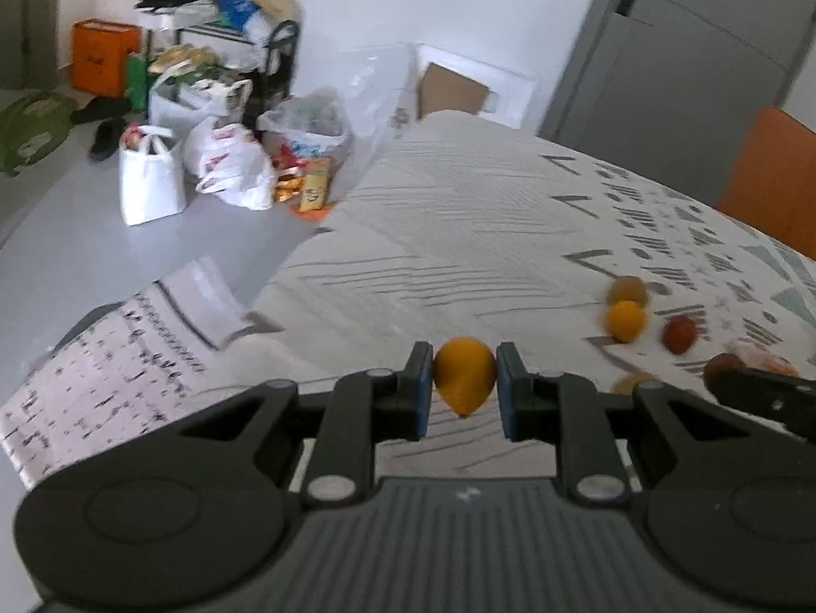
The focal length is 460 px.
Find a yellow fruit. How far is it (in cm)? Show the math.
Position in the image: (627, 318)
Endpoints: (611, 336), (639, 305)
Span in pixels = sqrt((639 - 611)**2 + (336 - 305)**2) = 42 px
Physical span ~ 2.5 cm
Distance from the camera = focal length * physical span / span in pixels = 460 * 2.5 / 42 = 27.4 cm
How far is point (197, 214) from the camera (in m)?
1.279
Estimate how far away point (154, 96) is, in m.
1.259
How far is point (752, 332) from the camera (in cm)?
31.9
